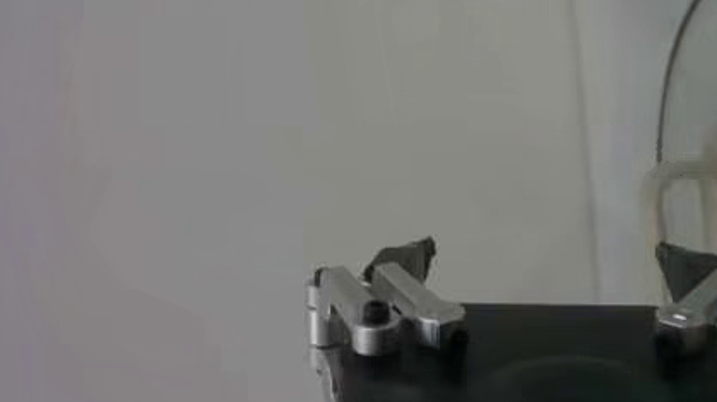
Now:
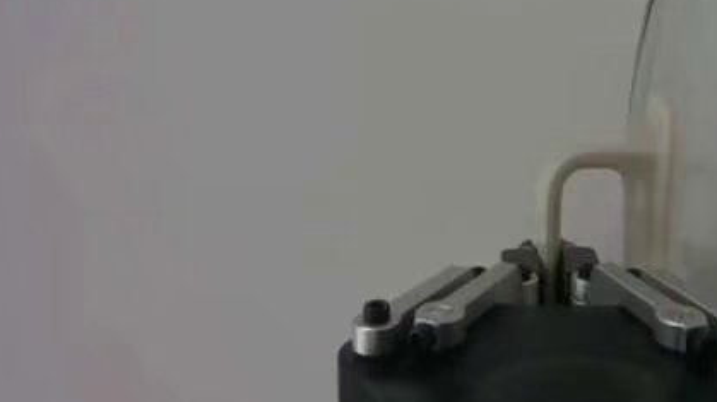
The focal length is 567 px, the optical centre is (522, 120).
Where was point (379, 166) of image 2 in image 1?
[230, 291]
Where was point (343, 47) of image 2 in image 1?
[192, 168]
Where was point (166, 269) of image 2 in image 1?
out of view
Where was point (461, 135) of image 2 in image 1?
[318, 253]
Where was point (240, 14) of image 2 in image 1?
[79, 139]
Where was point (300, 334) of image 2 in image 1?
out of view
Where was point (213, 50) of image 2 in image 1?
[44, 178]
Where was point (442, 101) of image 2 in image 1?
[297, 219]
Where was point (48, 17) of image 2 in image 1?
out of view
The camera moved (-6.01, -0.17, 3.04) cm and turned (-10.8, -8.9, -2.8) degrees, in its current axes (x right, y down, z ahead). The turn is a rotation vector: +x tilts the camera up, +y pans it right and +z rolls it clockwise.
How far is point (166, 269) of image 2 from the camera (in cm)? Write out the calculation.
Same point in image 1: out of view, so can't triangulate
Estimated depth ≈ 68.5 cm
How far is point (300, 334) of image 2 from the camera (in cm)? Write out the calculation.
Same point in image 1: out of view, so can't triangulate
Estimated depth ≈ 69.0 cm
